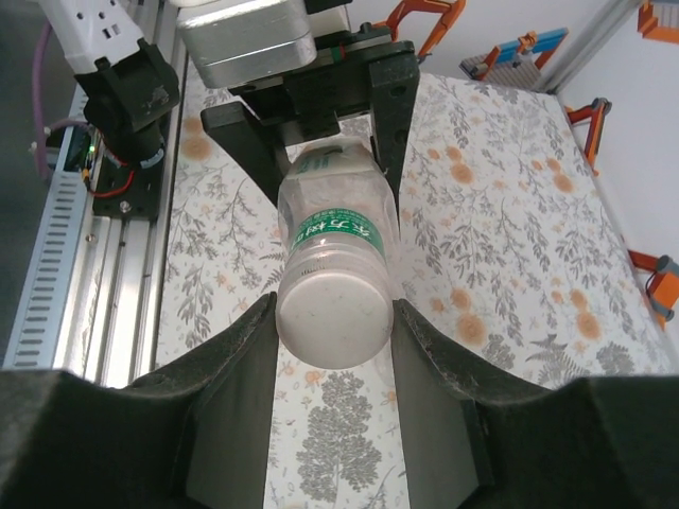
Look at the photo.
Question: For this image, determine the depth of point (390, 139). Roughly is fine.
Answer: 221 millimeters

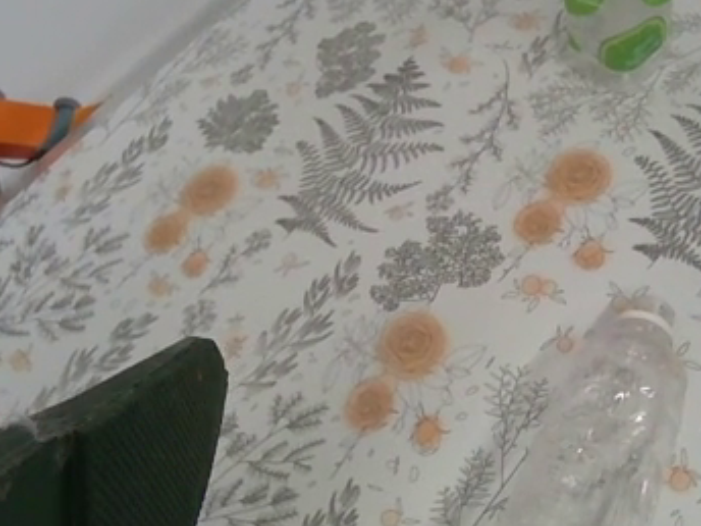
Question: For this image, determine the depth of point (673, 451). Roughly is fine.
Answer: 389 millimeters

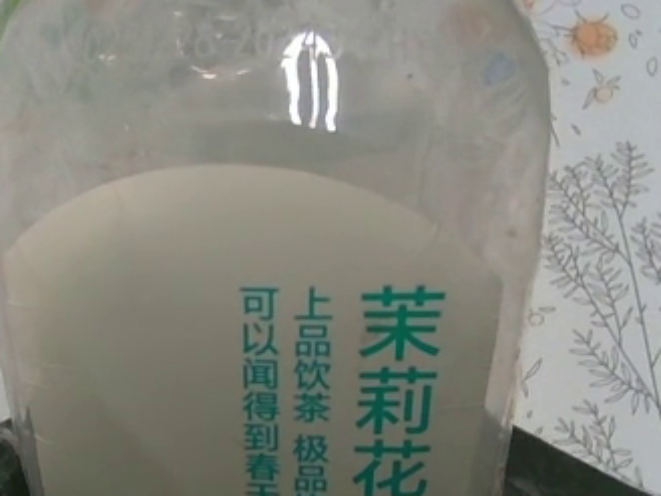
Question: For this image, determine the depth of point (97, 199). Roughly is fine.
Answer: 67 millimeters

